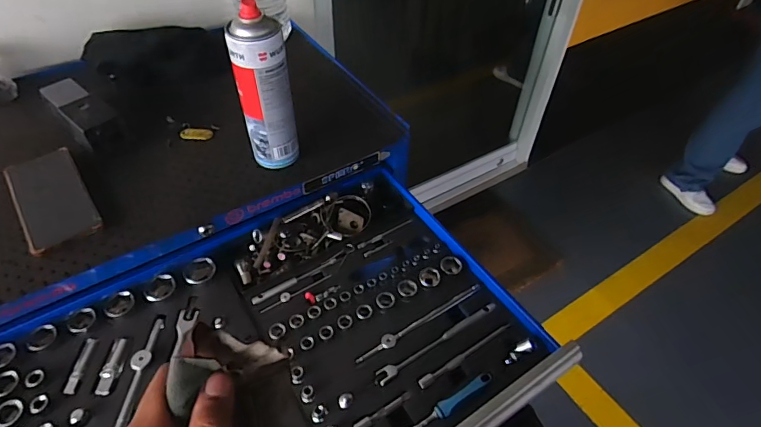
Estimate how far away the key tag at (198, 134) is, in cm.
68.6
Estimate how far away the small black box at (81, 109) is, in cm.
65.7
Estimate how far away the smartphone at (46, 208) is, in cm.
57.8
